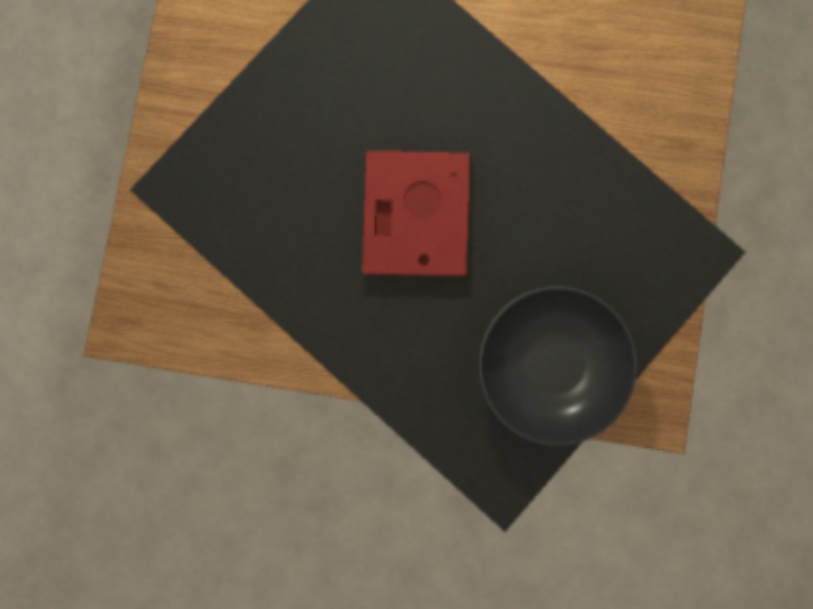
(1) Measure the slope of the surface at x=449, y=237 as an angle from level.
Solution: around 0 deg
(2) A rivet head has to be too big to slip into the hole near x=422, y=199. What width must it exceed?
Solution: around 46 millimeters
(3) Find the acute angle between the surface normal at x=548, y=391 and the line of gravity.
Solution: around 4 deg
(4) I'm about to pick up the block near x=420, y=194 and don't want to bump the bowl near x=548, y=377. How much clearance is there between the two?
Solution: around 63 millimeters
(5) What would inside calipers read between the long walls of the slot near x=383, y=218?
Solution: around 20 millimeters
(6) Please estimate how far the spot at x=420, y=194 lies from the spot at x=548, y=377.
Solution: around 270 millimeters
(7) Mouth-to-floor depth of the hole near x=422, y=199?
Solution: around 5 millimeters
